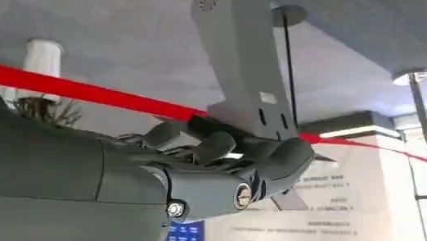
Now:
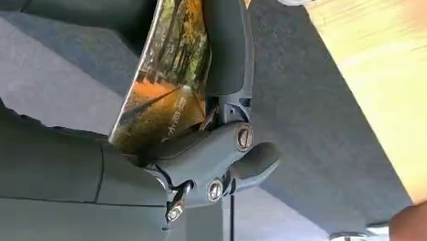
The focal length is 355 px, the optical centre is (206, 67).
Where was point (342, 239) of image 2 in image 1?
[406, 78]
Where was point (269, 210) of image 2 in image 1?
[328, 53]
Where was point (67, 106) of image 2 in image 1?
out of view
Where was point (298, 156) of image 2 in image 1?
out of view
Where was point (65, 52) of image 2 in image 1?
out of view
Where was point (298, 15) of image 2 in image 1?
out of view
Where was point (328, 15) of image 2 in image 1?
out of view
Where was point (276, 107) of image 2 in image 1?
out of view
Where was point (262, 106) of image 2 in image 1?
out of view
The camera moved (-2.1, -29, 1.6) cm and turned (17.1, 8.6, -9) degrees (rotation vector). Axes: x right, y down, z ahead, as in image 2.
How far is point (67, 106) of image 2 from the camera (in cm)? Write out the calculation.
Match in image 1: out of view, so can't triangulate
Depth by eye ≈ 173.6 cm
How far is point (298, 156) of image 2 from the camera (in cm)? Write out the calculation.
Match in image 1: out of view, so can't triangulate
Depth by eye ≈ 209.6 cm
